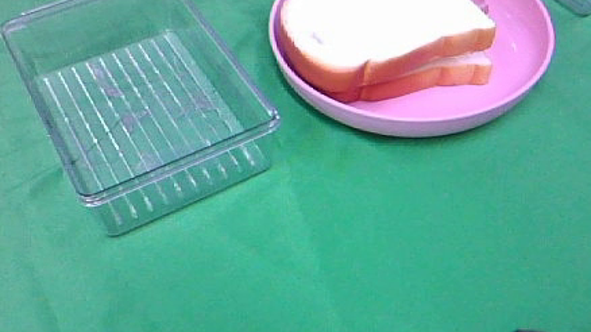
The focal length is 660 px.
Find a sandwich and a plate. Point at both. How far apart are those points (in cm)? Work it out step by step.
Sandwich: pixel (389, 27), depth ~ 46.3 cm
Plate: pixel (521, 53), depth ~ 50.7 cm
Gap across the image ~ 10.7 cm
Depth gap = 50.7 - 46.3 = 4.4 cm
Straight-line distance = sqrt(gap across the image**2 + depth gap**2) = sqrt(10.7**2 + 4.4**2) = 11.6 cm
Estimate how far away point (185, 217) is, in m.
0.436
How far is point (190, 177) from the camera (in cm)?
43.3
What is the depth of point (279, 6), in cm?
52.0
